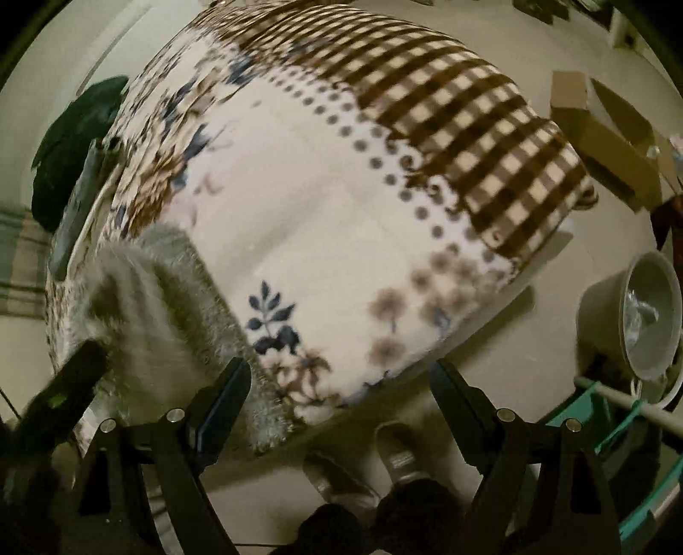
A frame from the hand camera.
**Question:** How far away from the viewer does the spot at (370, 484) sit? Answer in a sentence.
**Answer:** The spot at (370, 484) has a depth from the camera of 489mm.

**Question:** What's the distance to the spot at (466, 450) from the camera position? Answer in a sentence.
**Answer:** Relative to the camera, the spot at (466, 450) sits at a depth of 69mm.

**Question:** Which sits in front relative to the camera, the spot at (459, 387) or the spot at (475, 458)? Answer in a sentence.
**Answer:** Between the spot at (459, 387) and the spot at (475, 458), the lens is nearest to the spot at (475, 458).

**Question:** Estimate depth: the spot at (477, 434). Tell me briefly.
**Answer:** Measured from the camera, the spot at (477, 434) is 66mm away.

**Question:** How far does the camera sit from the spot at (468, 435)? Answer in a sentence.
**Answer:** The distance from the camera to the spot at (468, 435) comes out to 71mm.

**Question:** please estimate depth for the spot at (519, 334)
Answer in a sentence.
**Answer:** The estimated depth of the spot at (519, 334) from the camera is 432mm.

